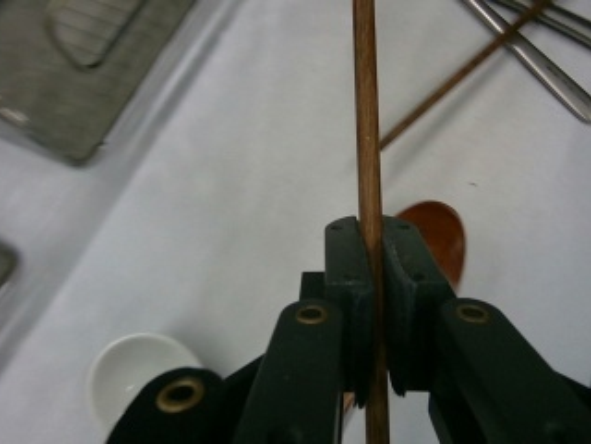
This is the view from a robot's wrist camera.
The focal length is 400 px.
* **camera range to the spot at pixel (132, 143) (cm):** 20.9
* **spatial distance the spot at pixel (553, 134) to the spot at pixel (6, 191) (cm):** 27.0
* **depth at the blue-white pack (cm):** Not in view.
